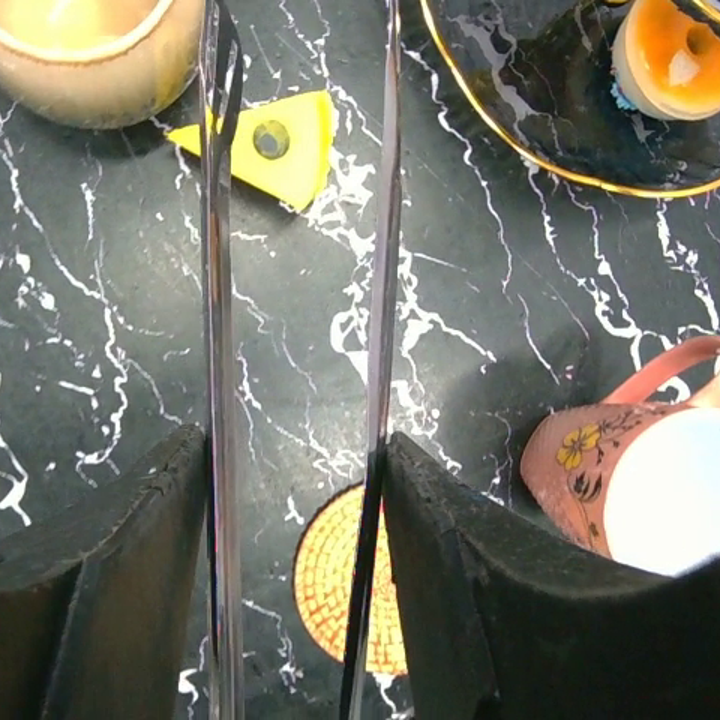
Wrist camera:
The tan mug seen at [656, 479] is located 7 in from the end effector's fingertips.
